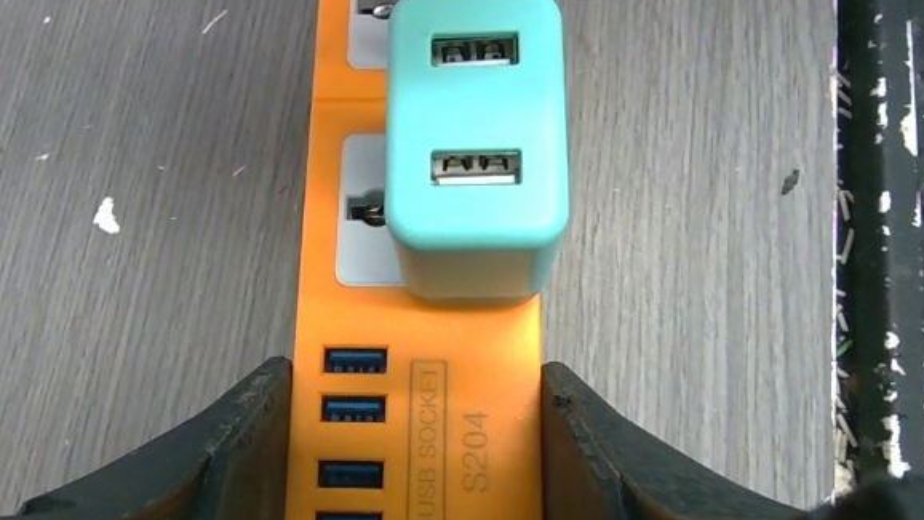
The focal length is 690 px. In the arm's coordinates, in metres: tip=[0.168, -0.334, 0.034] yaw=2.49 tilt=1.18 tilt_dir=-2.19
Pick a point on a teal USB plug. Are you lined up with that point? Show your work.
Teal USB plug: pixel (475, 116)
Going straight down, the gripper lands at: (409, 378)
Gap right in the picture ≈ 0.014 m
Gap up in the picture ≈ 0.023 m
Picture right, in the arm's axes = (cos(yaw), sin(yaw)) = (cos(2.49), sin(2.49)) = (-0.795, 0.606)
Picture up, in the arm's axes = (-sin(yaw), cos(yaw)) = (-0.606, -0.795)
Move = gap right × picture right + gap up × picture up = 0.014 × (-0.795, 0.606) + 0.023 × (-0.606, -0.795) = (-0.025, -0.010) m
Goal = tip + move = (0.168, -0.334) + (-0.025, -0.010) = (0.143, -0.344) m
Length of the move = √((-0.025)² + (-0.010)²) = 0.027 m
Lined up (within 0.02 m)? 0.027 ≥ 0.02, so no
